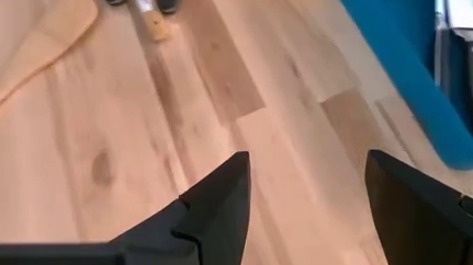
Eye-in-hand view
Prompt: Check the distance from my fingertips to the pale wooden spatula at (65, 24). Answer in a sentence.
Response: From the end effector fingertips to the pale wooden spatula at (65, 24) it is 388 millimeters.

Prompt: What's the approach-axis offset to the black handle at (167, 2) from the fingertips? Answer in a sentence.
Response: The remaining forward travel before the fingers are even with the black handle at (167, 2) is 294 millimeters.

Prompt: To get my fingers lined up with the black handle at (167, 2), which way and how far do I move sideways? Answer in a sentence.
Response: Measured sideways from the fingers, the position of the black handle at (167, 2) is 133 millimeters left.

